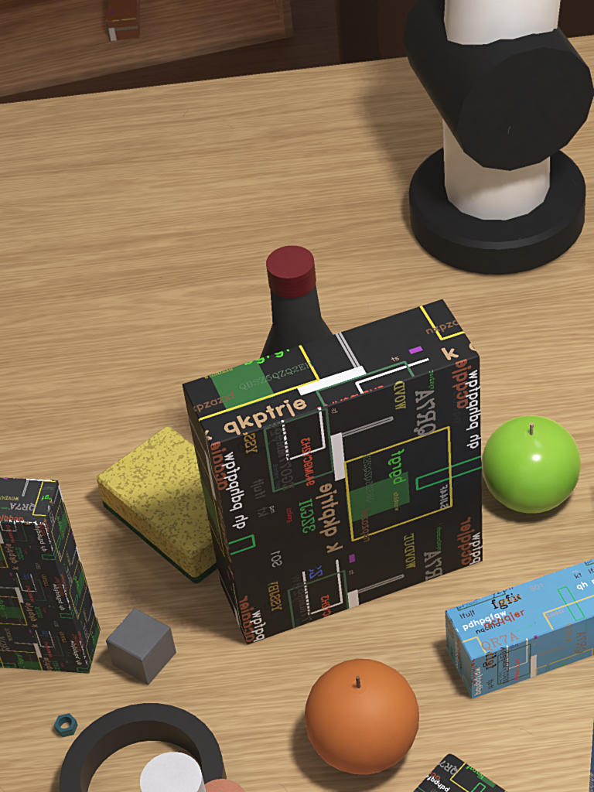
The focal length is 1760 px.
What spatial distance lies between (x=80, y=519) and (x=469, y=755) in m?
0.337

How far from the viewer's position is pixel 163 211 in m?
1.490

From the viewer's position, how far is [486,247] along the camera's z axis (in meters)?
1.378

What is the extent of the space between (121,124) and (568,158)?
40.6cm

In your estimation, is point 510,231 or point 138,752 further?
point 510,231

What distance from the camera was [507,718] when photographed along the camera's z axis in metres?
1.122

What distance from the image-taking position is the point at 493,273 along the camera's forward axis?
1396mm

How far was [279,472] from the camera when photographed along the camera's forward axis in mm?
1069

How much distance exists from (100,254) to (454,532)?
443 millimetres

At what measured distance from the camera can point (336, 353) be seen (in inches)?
42.24

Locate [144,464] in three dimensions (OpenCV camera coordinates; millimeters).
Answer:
(-109, 49, 1253)

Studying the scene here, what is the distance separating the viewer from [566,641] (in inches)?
44.30

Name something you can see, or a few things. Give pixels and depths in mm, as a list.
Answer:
- block [141,646]: 1148 mm
- sponge [163,501]: 1227 mm

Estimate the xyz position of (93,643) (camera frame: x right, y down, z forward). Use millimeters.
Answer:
(-136, 166, 1181)

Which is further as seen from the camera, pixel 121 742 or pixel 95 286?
pixel 95 286

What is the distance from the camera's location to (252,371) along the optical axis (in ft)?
3.506

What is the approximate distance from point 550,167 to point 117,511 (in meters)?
0.464

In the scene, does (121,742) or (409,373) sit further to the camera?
(121,742)
